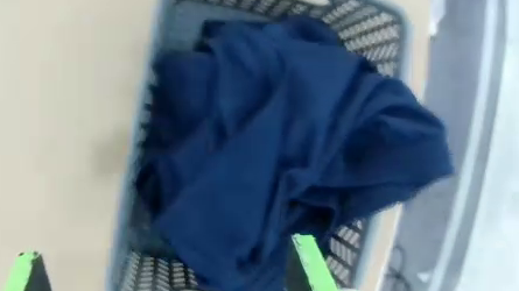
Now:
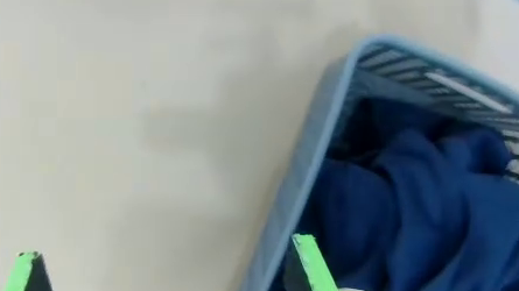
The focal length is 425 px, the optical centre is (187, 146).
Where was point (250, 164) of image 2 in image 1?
[117, 93]
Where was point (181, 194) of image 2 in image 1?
[63, 129]
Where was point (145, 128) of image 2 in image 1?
[27, 77]
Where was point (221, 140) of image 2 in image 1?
[90, 76]
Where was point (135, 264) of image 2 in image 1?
[33, 202]
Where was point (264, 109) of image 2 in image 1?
[123, 46]
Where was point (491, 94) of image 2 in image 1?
out of view
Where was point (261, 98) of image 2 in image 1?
[120, 37]
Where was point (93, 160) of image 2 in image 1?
out of view
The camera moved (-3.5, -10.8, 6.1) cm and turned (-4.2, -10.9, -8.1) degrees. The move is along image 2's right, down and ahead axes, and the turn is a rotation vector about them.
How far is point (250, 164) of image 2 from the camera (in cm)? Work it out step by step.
Match in image 1: (117, 93)
Lens distortion: small
With the camera's turn undone = (117, 93) rotated by (4.2, 10.9, 8.1) degrees = (208, 58)
Shift in y = 58 - 164 = -106 px
Pixels from centre = 58 - 146 = -88 px
Depth = (focal length * move down - pixels from centre * move ahead) / shift = (425 * (-10.8) - (-88) * 6.1) / (-106) = (-4590 - (-536.8)) / (-106) = -4053.2 / (-106) = 38.2 cm
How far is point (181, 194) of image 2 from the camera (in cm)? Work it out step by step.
Match in image 1: (63, 129)
Lens distortion: small
With the camera's turn undone = (63, 129) rotated by (4.2, 10.9, 8.1) degrees = (152, 88)
Shift in y = 88 - 194 = -106 px
Pixels from centre = 88 - 146 = -58 px
Depth = (focal length * move down - pixels from centre * move ahead) / shift = (425 * (-10.8) - (-58) * 6.1) / (-106) = (-4590 - (-353.8)) / (-106) = -4236.2 / (-106) = 40.0 cm
